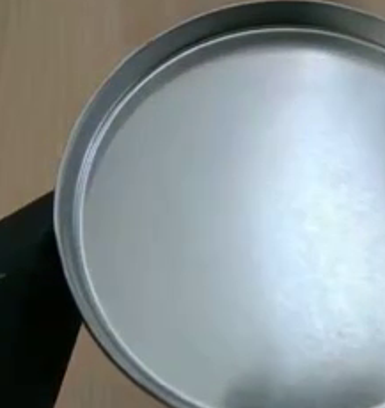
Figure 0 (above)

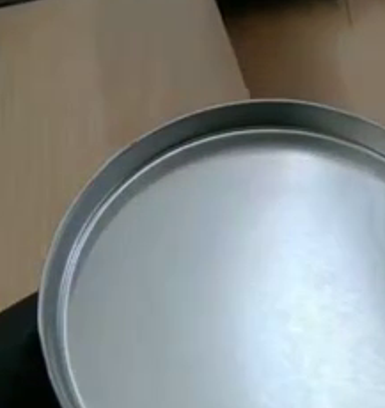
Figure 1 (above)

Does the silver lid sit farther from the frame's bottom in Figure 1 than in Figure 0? no
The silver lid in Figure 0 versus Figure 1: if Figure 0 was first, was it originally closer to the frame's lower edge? no
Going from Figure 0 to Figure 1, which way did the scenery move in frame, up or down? down
